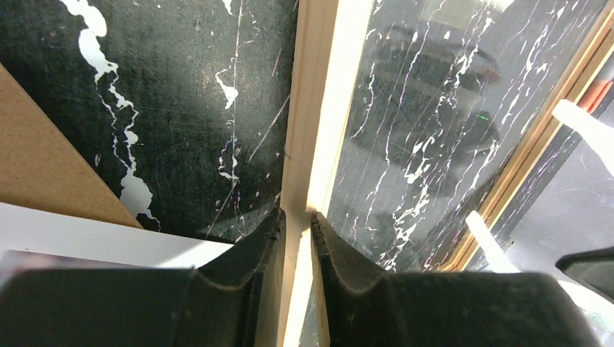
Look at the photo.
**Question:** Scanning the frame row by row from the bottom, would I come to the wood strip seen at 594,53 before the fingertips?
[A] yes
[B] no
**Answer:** [B]

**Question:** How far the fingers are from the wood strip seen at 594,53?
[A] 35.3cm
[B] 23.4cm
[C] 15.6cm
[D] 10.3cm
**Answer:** [A]

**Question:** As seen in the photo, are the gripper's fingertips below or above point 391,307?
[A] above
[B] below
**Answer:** [A]

